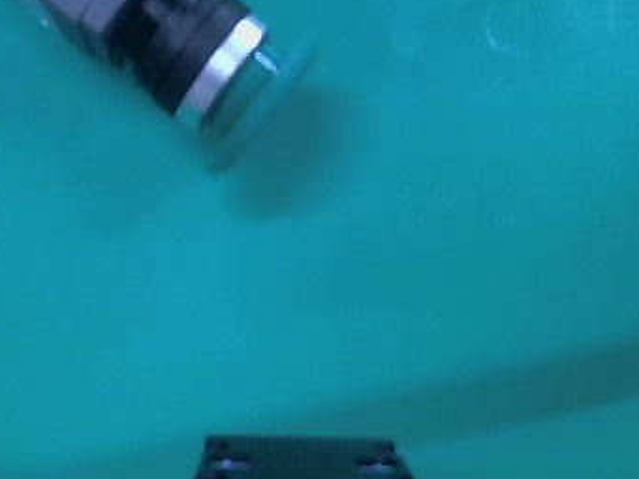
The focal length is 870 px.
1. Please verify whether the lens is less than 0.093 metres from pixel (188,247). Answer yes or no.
No.
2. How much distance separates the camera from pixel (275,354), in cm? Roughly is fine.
23
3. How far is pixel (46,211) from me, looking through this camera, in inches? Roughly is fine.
8
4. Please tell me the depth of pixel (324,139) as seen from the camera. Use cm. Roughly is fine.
23
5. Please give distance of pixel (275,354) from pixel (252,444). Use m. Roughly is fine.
0.08
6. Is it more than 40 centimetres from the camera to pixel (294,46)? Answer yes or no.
No.
